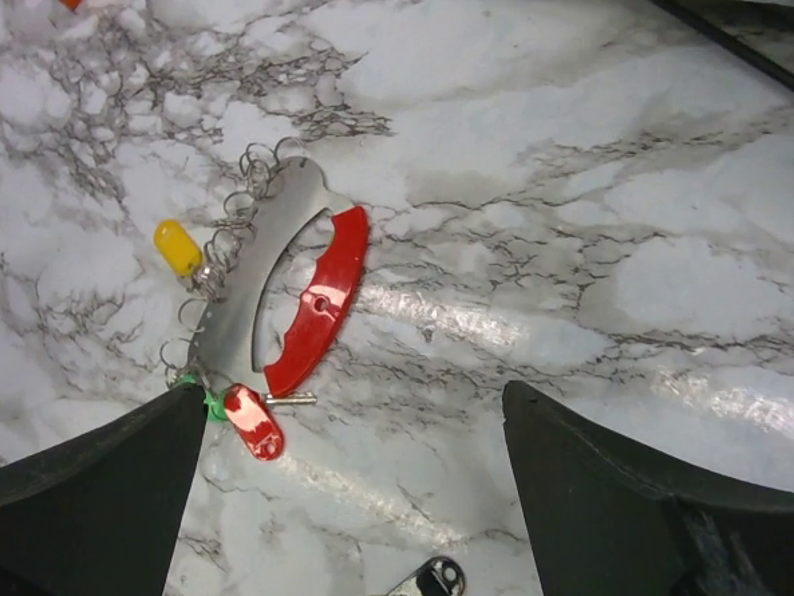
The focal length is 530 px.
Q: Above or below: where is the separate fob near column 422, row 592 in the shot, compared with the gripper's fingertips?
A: below
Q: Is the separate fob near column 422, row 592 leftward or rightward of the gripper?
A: right
